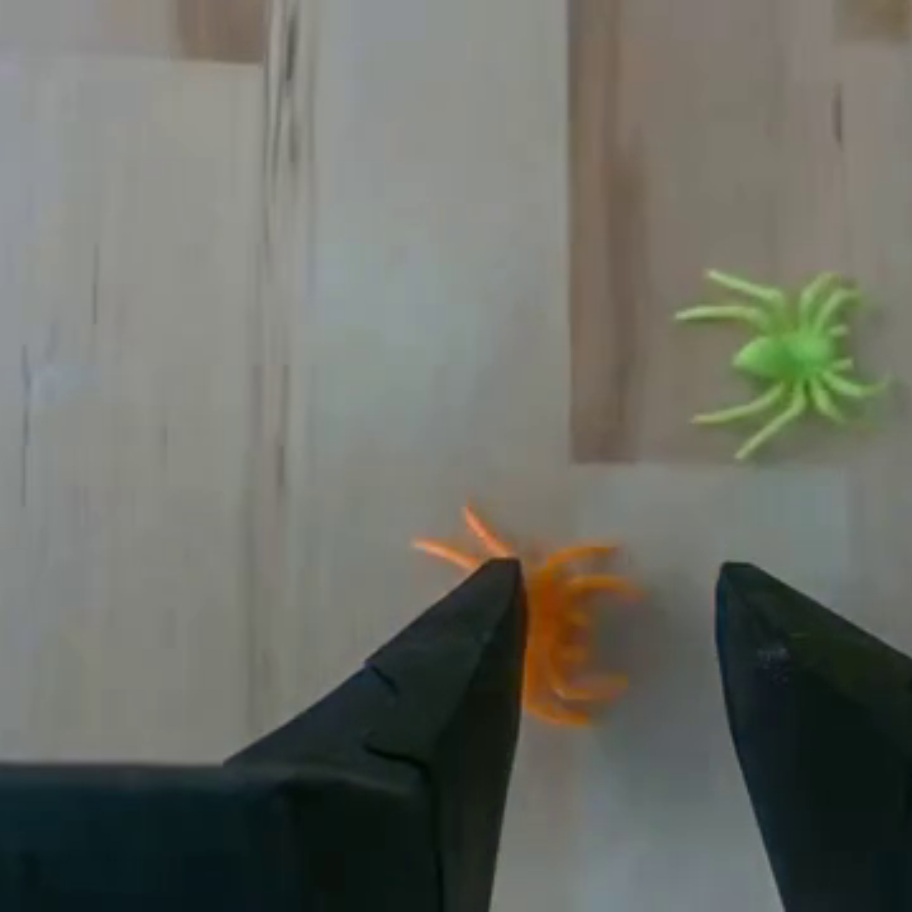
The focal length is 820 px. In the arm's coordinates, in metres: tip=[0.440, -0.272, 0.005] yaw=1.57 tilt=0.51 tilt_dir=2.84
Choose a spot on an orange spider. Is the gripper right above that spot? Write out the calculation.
Orange spider: pixel (545, 616)
Going straight down, the gripper lands at: (612, 603)
Offset right in the picture ≈ -0.009 m
Offset up in the picture ≈ -0.002 m
Picture right, in the arm's axes = (cos(yaw), sin(yaw)) = (cos(1.57), sin(1.57)) = (0.001, 1.000)
Picture up, in the arm's axes = (-sin(yaw), cos(yaw)) = (-1.000, 0.001)
Move = offset right × picture right + offset up × picture up = -0.009 × (0.001, 1.000) + (-0.002) × (-1.000, 0.001) = (0.002, -0.009) m
Target = tip + move = (0.440, -0.272) + (0.002, -0.009) = (0.442, -0.281) m
Length of the move = √(0.002² + (-0.009)²) = 0.009 m
Lined up (within 0.02 m)? 0.009 < 0.02, so yes
